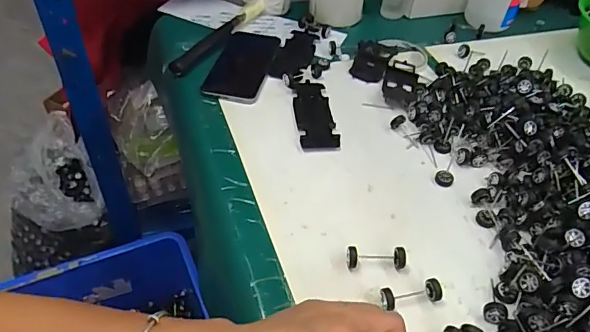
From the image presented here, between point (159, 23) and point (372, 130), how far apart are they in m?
0.41

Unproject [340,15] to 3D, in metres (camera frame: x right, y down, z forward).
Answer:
(0.074, -0.244, 0.761)

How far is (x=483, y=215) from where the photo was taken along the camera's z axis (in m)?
0.49

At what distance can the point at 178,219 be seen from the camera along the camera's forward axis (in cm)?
113.9

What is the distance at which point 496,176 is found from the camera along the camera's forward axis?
1.700 feet

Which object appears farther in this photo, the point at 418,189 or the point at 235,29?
the point at 235,29

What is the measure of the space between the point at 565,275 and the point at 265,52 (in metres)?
0.48

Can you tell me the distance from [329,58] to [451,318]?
419 mm

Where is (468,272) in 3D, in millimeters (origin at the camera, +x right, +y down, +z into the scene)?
(167, 102, 445)

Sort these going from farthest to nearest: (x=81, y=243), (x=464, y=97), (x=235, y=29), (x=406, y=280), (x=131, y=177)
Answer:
(x=81, y=243) > (x=131, y=177) > (x=235, y=29) > (x=464, y=97) > (x=406, y=280)

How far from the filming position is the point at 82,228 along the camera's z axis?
115.8 centimetres

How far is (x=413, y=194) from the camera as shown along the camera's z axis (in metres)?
0.51

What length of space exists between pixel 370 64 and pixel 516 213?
29.6 centimetres

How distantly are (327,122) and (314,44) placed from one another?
0.19 m

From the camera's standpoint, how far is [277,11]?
777 millimetres

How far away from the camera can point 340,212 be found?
48.8cm

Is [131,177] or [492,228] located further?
[131,177]

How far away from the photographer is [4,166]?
159.4 cm

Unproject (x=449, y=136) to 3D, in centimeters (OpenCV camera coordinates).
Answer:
(18.8, -3.6, 56.6)

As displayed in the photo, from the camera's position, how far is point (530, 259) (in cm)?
42.2

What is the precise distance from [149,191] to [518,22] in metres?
0.82

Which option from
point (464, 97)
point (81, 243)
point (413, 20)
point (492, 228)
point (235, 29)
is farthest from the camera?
point (81, 243)

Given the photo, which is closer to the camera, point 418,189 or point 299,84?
point 418,189
